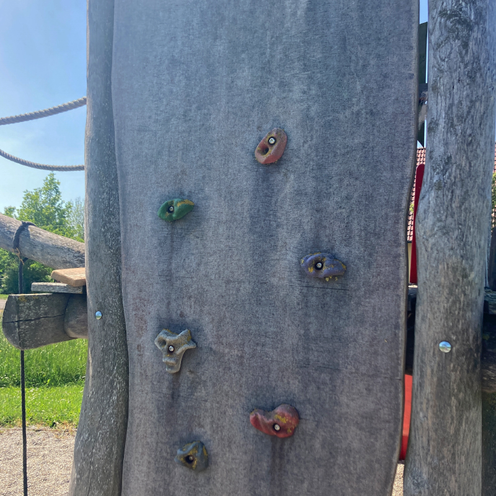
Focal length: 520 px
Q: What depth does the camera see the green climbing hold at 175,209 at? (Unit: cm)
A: 140 cm, roughly.
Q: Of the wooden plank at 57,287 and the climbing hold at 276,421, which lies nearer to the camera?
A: Closer: the climbing hold
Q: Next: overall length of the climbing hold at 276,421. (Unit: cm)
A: Looks like 12 cm.
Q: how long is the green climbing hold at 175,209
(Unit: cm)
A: 10 cm end to end.
